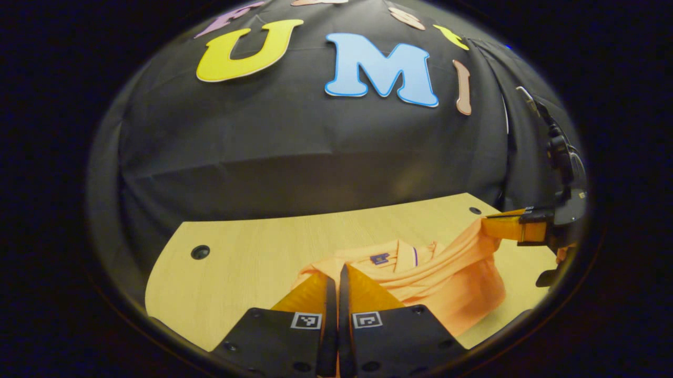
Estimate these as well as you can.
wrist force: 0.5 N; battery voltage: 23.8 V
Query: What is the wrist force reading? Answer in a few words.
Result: 0.5 N
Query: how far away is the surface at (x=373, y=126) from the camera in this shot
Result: 42.4 cm
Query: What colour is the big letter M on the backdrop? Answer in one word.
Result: Blue
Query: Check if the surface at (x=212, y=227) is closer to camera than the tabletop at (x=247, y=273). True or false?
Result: False
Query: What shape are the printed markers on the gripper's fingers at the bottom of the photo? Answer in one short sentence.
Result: The printed markers are square.
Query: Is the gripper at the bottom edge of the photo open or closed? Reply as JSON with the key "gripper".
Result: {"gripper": "closed"}
